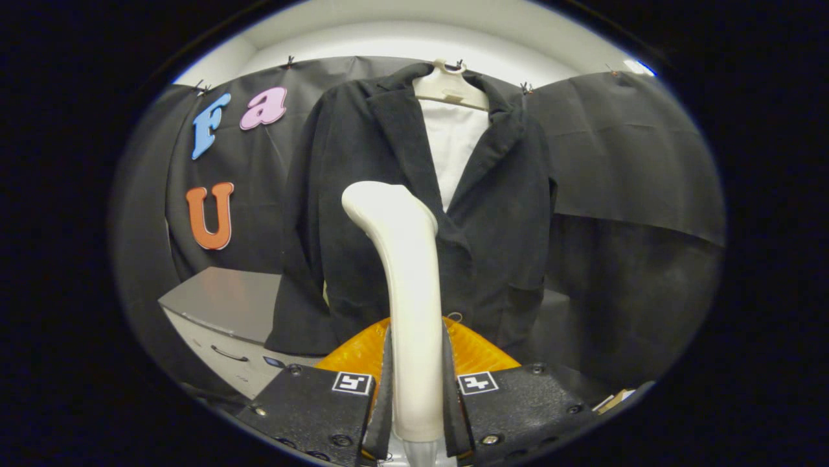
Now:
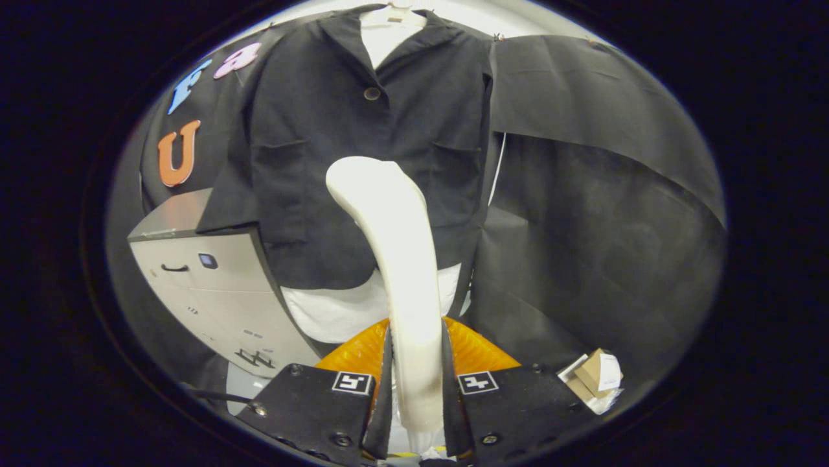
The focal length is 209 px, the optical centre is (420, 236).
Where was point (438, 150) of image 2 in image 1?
[511, 282]
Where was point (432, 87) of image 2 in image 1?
[506, 213]
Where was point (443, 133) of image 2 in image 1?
[516, 265]
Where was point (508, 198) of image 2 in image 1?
[551, 276]
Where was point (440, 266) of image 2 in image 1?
hidden
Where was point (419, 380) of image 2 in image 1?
moved
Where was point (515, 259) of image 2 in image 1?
[557, 331]
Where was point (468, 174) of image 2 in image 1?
[534, 297]
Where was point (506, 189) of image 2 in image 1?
[549, 267]
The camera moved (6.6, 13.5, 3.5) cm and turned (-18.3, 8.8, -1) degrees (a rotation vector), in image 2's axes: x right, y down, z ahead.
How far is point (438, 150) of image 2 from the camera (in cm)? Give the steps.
In image 1: (511, 282)
Lens distortion: too large to triangulate
Depth ≈ 29.3 cm
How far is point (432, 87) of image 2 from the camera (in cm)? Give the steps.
In image 1: (506, 213)
Lens distortion: too large to triangulate
Depth ≈ 24.2 cm
